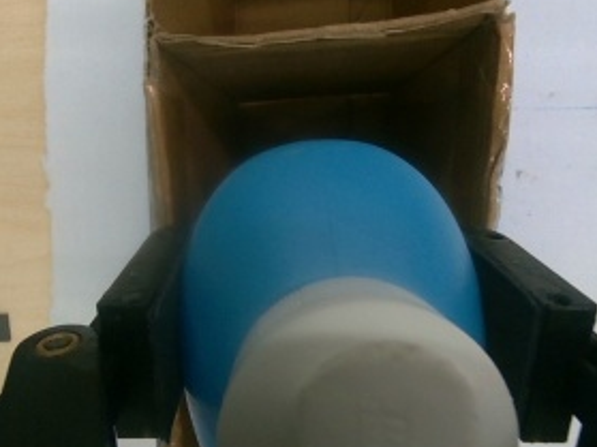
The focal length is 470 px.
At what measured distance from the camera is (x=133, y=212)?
31.2cm

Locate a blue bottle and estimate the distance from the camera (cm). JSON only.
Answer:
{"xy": [328, 234], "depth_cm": 8.2}

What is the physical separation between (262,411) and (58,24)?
1.098 ft

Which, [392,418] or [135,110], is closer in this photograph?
[392,418]

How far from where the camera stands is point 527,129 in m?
0.27

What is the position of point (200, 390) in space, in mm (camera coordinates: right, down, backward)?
(-18, 31, -85)

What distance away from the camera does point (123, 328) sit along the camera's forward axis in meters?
0.07

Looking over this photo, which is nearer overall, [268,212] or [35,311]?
[268,212]

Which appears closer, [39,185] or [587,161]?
[587,161]

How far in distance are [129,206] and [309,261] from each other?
261 mm

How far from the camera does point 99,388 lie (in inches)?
2.47

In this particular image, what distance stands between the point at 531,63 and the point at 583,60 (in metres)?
0.03

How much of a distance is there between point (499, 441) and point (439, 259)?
36 millimetres

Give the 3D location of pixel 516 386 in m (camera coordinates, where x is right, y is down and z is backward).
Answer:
(0.039, 0.029, -0.084)

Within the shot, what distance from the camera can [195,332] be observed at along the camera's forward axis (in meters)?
0.09

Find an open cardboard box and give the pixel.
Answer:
(328, 41)

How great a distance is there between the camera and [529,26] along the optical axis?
0.862 ft

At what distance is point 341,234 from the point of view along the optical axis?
0.08 m

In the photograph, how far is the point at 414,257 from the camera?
0.278ft
